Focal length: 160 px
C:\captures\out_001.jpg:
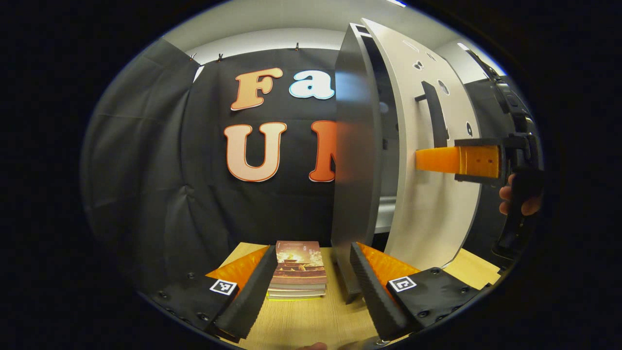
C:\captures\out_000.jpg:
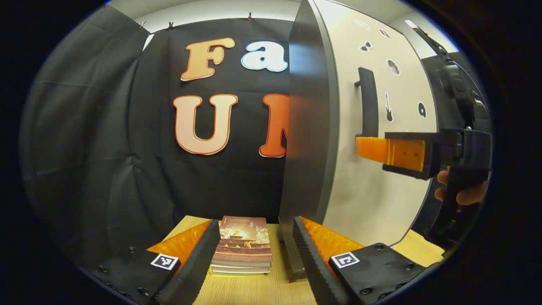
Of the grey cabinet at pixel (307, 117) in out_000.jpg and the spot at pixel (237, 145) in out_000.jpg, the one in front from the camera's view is the grey cabinet at pixel (307, 117) in out_000.jpg.
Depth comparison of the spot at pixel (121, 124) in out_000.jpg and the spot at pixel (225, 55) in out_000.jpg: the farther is the spot at pixel (225, 55) in out_000.jpg.
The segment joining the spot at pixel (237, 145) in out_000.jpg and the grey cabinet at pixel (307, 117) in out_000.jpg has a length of forty-two centimetres.
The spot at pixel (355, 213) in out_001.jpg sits thirty-three centimetres from the camera.
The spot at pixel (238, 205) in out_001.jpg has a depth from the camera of seventy-two centimetres.
